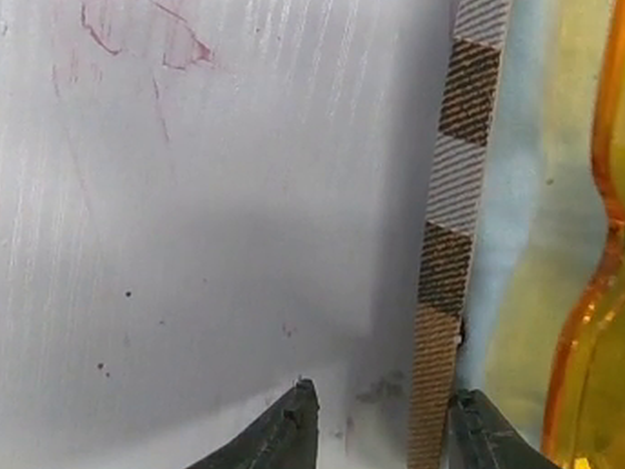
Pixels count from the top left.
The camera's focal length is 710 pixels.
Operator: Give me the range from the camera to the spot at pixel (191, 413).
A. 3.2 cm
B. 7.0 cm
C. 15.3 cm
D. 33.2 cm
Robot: C.
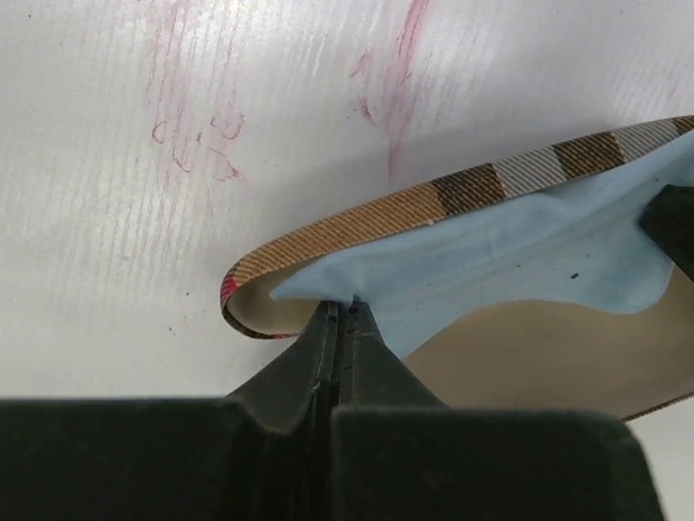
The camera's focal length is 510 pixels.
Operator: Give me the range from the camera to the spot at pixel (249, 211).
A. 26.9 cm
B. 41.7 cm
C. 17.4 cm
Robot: C.
